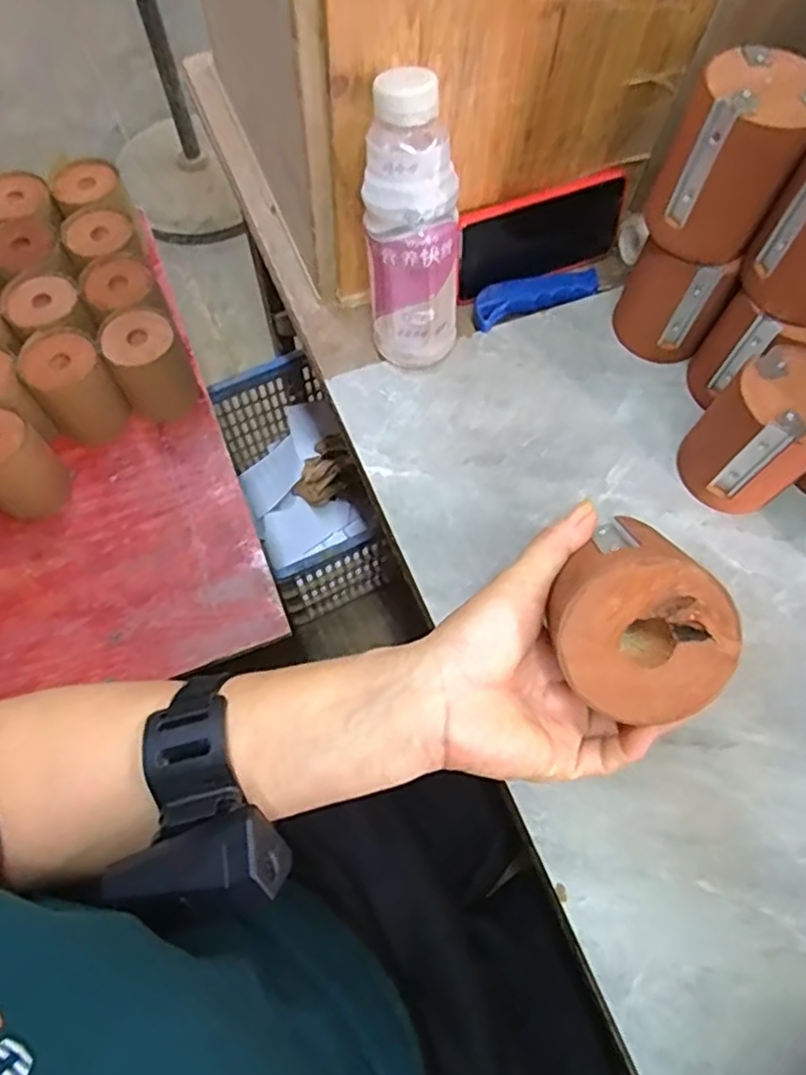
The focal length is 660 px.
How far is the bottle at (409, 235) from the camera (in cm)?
47.7
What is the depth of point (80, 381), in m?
0.72
